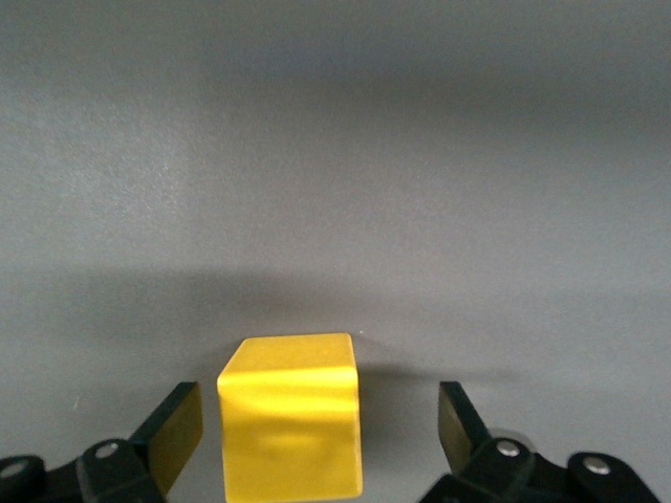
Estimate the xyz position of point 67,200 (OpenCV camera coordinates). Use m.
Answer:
(-0.121, -0.024, 0.180)

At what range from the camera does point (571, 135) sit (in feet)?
0.614

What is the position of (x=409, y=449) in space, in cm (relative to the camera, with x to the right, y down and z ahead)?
(3.4, 9.3, 19.0)

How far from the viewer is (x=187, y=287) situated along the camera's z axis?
0.184 metres

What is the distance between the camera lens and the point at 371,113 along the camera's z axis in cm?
18.4

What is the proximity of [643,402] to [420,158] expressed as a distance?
159 mm

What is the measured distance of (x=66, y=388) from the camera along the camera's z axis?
184mm

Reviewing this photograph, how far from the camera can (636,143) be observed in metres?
0.189

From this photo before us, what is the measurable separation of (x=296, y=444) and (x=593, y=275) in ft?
0.510

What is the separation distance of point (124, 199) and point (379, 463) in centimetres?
16.9

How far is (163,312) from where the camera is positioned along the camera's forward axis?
184 mm

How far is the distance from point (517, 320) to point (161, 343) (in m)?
0.165

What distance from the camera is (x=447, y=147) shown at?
0.608ft

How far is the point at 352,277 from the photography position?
186 mm

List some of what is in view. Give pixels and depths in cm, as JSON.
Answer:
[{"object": "block", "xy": [295, 420], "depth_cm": 13.5}]
